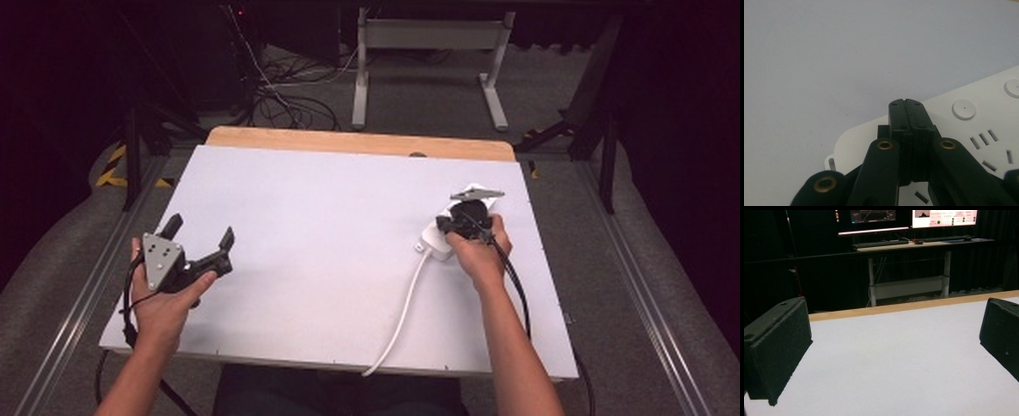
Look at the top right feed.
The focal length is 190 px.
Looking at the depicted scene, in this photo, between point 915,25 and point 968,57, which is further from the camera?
point 915,25

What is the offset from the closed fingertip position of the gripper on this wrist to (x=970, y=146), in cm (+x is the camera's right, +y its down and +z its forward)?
(4.5, 2.0, 0.2)

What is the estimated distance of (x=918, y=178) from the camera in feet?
0.254

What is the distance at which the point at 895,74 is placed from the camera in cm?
18.6

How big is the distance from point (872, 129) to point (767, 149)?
0.093 meters

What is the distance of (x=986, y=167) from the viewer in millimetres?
107

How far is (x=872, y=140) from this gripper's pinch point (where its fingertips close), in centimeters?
2.5

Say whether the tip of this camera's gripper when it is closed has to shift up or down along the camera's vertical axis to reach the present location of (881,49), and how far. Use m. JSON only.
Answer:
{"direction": "up", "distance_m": 0.066}

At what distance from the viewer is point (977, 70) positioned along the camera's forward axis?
0.183 m

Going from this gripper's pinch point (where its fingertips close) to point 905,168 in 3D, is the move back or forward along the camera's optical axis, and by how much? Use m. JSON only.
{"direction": "back", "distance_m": 0.036}

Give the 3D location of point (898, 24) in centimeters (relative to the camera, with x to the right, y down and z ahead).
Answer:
(2.1, -9.6, 22.8)

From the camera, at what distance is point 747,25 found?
9.64 inches

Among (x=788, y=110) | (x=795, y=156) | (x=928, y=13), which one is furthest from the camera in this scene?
(x=928, y=13)

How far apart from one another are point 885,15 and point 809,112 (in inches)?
6.17

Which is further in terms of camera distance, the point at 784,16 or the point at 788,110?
the point at 784,16

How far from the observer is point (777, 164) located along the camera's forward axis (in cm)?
14.5

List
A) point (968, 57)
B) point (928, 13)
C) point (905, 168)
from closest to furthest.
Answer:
point (905, 168) < point (968, 57) < point (928, 13)

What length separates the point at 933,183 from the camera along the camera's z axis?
0.071 meters

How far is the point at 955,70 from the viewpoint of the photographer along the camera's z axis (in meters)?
0.184

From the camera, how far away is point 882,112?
0.164 meters

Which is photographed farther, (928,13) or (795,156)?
(928,13)

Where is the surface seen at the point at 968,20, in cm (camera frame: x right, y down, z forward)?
(10.7, -10.1, 22.5)

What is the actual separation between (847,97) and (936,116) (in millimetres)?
86

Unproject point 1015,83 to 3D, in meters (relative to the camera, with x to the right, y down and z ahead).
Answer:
(0.097, -0.014, 0.134)

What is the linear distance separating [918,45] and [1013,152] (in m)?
0.139

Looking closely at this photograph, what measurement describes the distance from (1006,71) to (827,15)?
21.8 cm

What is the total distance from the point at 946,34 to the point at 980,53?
1.74 inches
